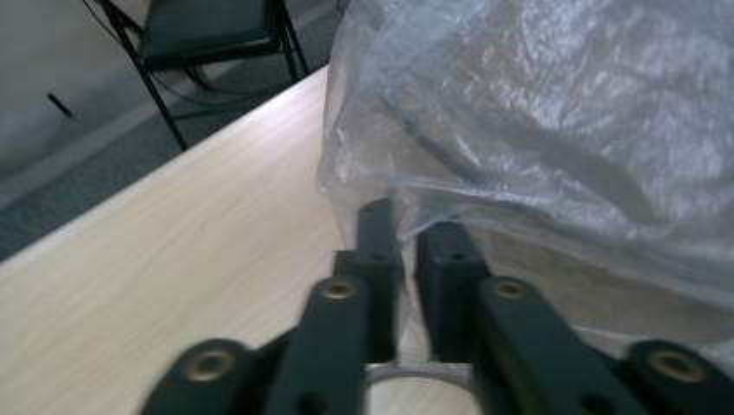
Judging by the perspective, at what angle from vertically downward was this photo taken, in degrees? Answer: 33
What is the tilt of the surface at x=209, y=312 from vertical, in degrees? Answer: 90
